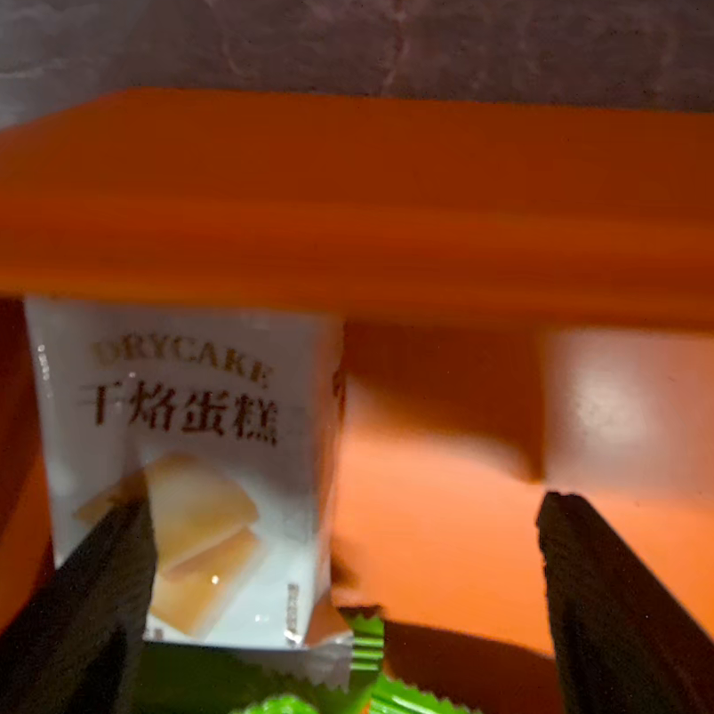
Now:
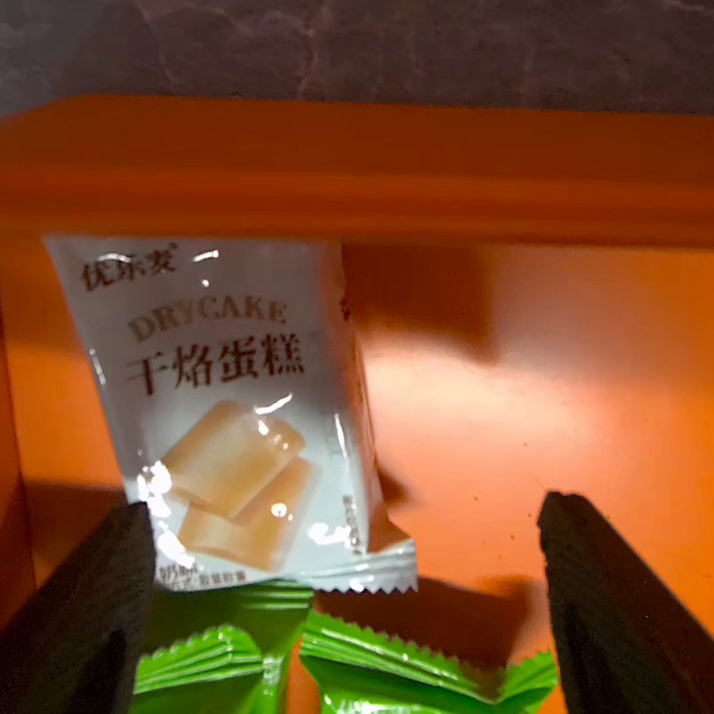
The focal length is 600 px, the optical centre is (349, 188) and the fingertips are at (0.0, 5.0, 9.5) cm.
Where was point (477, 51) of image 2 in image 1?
[605, 39]
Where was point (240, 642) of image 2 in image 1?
out of view
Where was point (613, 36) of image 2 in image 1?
out of view
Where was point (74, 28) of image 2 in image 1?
[124, 11]
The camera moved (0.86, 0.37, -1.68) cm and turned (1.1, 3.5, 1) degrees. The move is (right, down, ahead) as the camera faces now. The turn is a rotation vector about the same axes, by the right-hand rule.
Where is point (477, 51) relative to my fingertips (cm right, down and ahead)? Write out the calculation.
In image 1: (605, 39)
Lens distortion: small
Without the rotation = (605, 39) rotated by (-1.1, -3.5, -1) degrees = (559, 51)
Disparity in x = 559 - 477 = 82 px
Pixels from centre = 559 - 349 = 210 px
Depth = (focal length * move right - pixels from centre * move ahead) / disparity = (600 * 0.86 - 210 * (-1.68)) / 82 = (516 - (-352.8)) / 82 = 868.8 / 82 = 10.6 cm
Right of the camera = (x - centre x) * depth / focal length = (477 - 349) * 10.6 / 600 = 2.3 cm
Down from the camera = (y - centre y) * depth / focal length = (51 - 188) * 10.6 / 600 = -2.4 cm
From the fingertips = (right, down, depth) - fingertips = (2.3, -2.4, 10.6) - (0.0, 5.0, 9.5) = (2.3, -7.4, 1.1) cm
Between the fingers? no
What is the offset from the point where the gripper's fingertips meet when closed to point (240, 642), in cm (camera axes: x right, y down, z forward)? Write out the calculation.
In image 1: out of view, so can't triangulate
Depth by eye: about 11.1 cm
Right of the camera: about -2.0 cm
Down from the camera: about 7.9 cm
From the fingertips = (right, down, depth) - fingertips = (-2.0, 7.9, 11.1) - (0.0, 5.0, 9.5) = (-2.0, 2.9, 1.6) cm
Between the fingers? no
